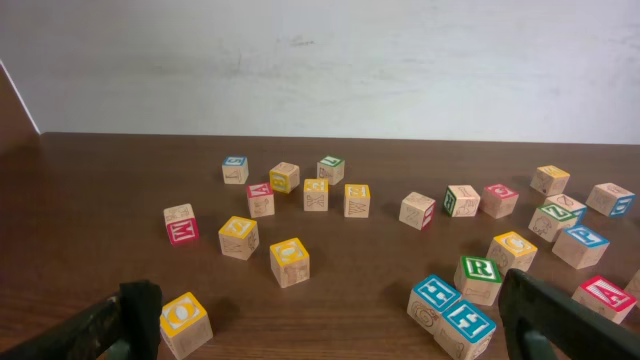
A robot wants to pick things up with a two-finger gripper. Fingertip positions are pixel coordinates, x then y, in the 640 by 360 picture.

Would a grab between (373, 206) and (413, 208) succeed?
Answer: No

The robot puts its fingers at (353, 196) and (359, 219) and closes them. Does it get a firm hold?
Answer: Yes

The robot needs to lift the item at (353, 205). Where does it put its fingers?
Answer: [[336, 206], [375, 207]]

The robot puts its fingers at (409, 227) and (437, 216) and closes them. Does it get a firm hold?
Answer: Yes

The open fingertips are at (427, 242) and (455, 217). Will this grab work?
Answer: No

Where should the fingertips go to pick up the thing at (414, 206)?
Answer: [[397, 208], [436, 226]]

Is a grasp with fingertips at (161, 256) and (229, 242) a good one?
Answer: No

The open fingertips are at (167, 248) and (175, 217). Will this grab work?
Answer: Yes

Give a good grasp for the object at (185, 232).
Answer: [[158, 235], [206, 224]]

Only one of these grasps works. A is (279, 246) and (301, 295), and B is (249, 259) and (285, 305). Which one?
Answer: A

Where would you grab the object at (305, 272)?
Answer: [[263, 277], [314, 260]]

